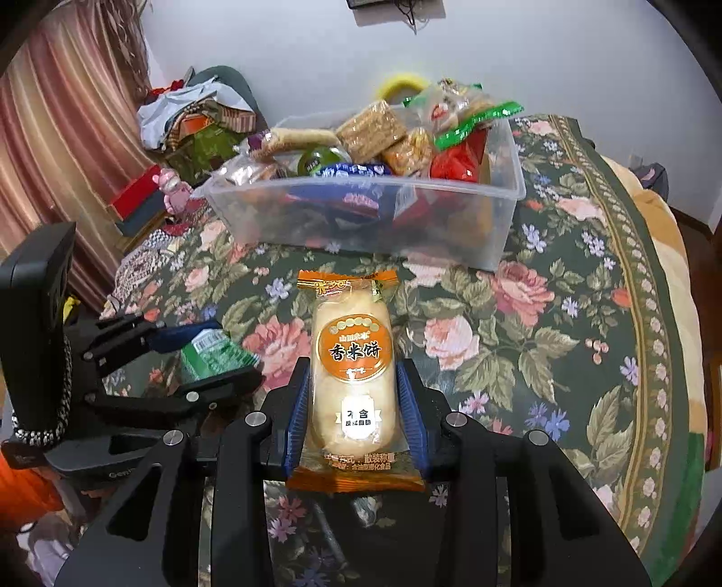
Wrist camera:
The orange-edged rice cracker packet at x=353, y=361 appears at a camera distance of 10.4cm.
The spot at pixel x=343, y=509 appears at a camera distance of 10.8cm.
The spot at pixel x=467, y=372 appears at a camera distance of 13.7cm.
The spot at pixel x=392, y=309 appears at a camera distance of 17.5cm.
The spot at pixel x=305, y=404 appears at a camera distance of 9.5cm.
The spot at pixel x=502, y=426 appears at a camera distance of 11.6cm.
